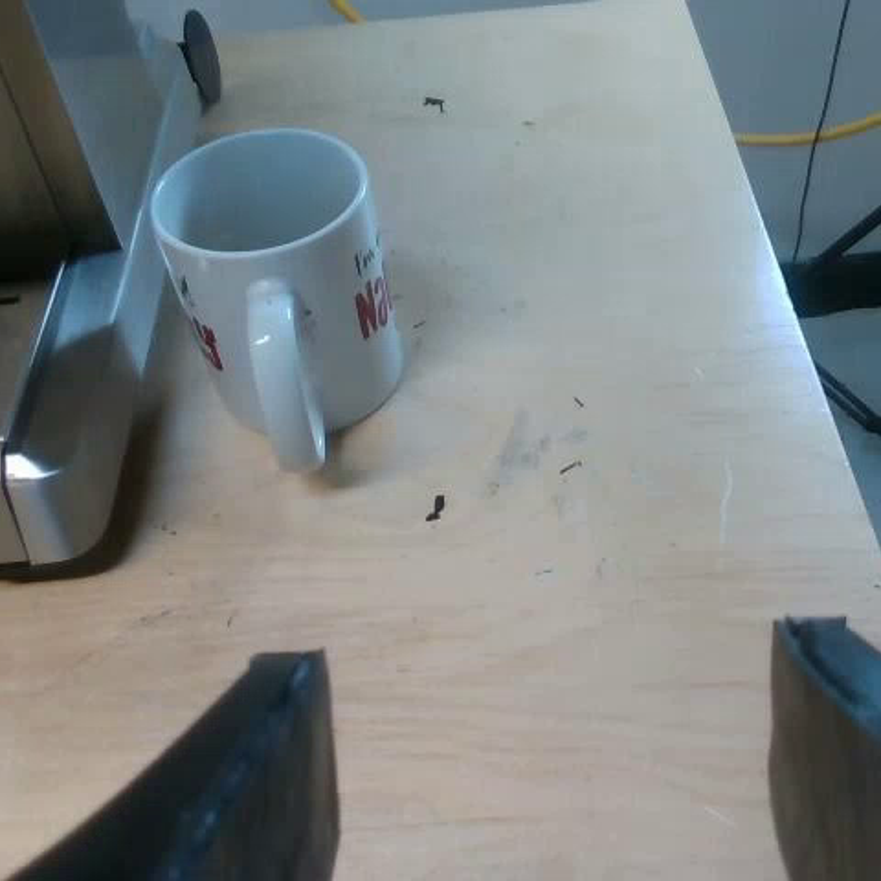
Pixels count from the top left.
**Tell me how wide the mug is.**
7.9 cm.

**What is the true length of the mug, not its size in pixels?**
14.0 cm.

